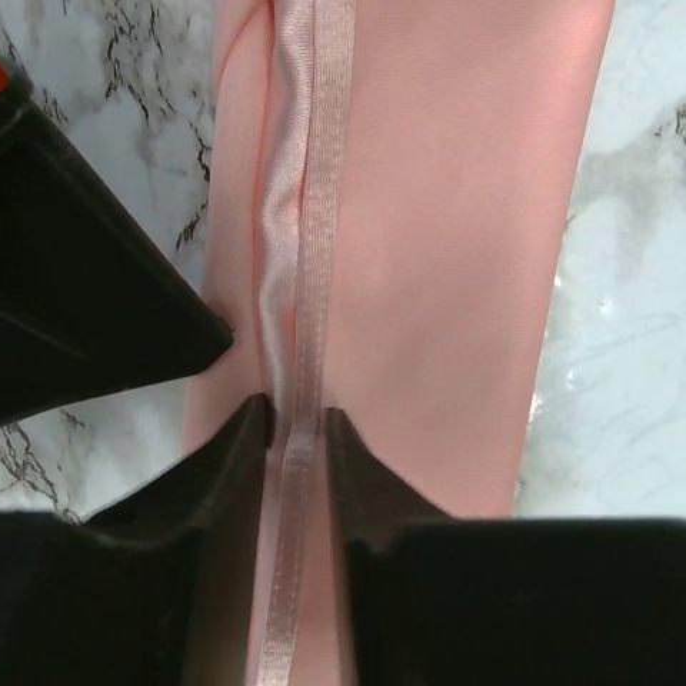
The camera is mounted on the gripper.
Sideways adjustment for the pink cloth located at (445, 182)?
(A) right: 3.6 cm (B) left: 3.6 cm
A

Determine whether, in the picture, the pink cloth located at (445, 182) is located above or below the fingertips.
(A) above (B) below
A

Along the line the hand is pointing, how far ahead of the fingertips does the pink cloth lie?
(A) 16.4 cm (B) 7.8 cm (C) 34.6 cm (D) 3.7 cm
D

